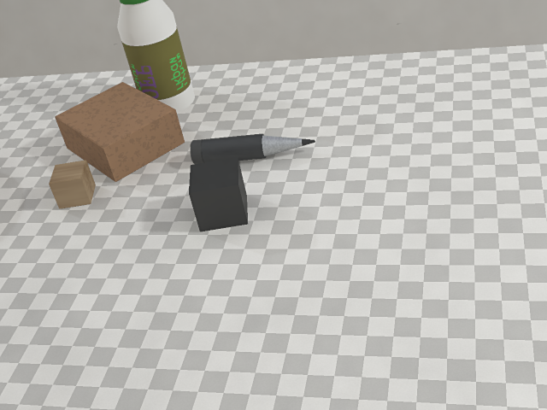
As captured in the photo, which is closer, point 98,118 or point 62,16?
point 98,118

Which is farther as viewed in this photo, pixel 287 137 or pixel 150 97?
pixel 150 97

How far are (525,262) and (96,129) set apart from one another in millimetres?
319

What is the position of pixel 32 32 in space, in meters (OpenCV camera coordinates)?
(-0.309, -0.223, 1.004)

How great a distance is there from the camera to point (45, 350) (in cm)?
44.8

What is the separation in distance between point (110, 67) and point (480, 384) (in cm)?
75.8

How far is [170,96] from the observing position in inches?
24.91

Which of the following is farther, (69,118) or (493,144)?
(69,118)

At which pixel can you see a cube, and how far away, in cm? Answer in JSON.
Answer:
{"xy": [218, 194], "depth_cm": 49.4}

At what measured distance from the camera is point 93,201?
56.1cm

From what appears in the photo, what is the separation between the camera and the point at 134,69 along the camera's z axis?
62.3cm

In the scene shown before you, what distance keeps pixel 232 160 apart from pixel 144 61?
0.489 feet

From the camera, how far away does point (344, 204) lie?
0.509 metres

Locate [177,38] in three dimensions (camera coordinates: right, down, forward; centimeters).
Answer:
(-7.6, -13.3, 62.0)

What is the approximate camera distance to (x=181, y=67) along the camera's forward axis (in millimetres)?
630

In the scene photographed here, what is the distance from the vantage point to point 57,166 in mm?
561

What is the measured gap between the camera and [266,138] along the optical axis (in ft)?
1.830

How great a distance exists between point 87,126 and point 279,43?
0.416m
